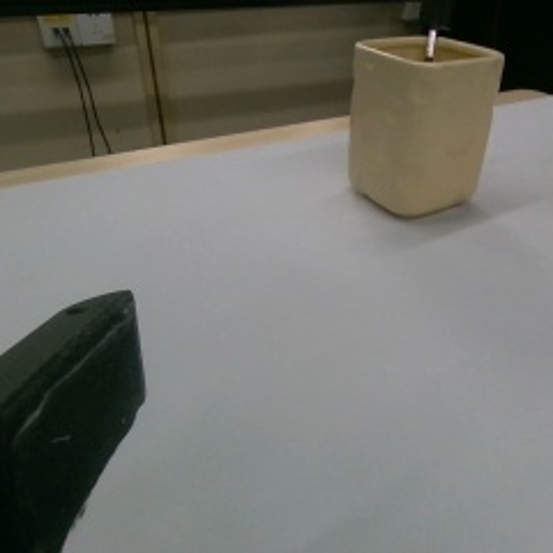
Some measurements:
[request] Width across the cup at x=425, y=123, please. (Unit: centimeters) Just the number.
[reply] 9.5
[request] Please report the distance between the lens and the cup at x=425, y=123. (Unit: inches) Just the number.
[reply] 12.5
